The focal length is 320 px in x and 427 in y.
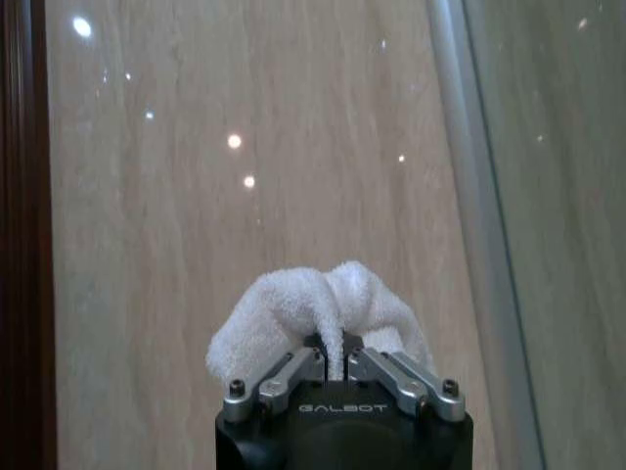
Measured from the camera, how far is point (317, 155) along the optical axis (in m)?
0.390

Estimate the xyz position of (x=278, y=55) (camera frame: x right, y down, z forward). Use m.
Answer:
(-0.047, -0.175, 0.400)

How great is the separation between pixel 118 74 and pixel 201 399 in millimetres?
301

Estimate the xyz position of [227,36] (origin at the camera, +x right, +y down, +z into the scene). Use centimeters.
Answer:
(-11.1, -19.1, 39.6)

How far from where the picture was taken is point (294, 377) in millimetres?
145

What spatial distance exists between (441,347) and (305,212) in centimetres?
20.4

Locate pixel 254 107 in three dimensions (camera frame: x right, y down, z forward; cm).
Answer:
(-7.5, -12.2, 39.0)

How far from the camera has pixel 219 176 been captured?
37.5 cm

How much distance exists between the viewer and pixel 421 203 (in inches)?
15.57

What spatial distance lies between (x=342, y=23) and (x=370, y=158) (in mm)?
141

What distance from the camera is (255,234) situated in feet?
1.221

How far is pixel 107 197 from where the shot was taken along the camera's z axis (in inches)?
14.13

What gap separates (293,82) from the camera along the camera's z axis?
1.306 ft

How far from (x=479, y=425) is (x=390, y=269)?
178 millimetres

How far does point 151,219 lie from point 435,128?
35.8 centimetres

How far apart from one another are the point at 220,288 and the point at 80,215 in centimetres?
16.8

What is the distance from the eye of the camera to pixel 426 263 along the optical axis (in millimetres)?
388

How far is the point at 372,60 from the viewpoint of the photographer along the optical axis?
0.411 metres
